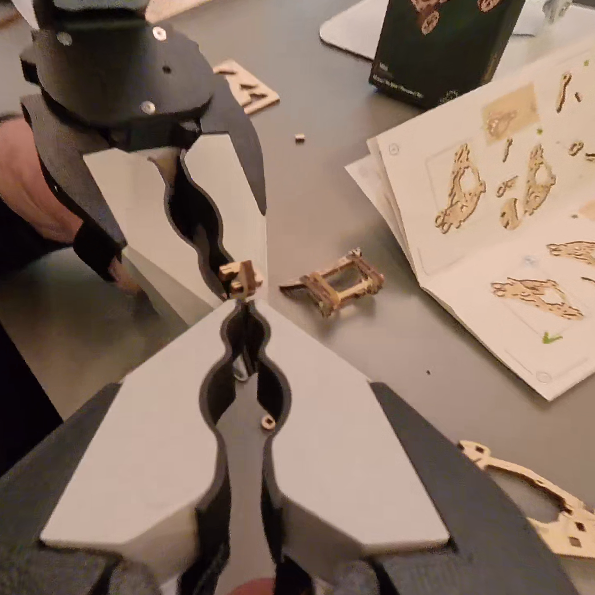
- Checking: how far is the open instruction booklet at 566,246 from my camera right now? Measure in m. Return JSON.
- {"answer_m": 0.280}
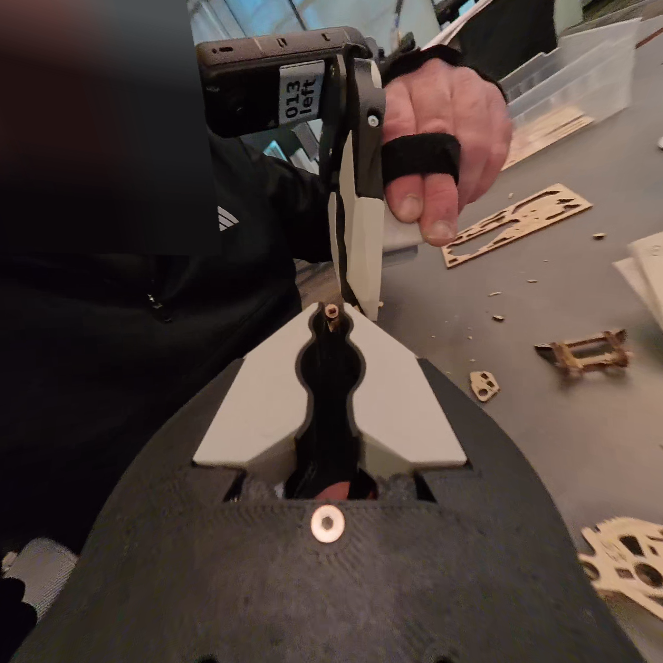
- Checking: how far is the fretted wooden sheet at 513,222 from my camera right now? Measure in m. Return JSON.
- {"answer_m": 0.392}
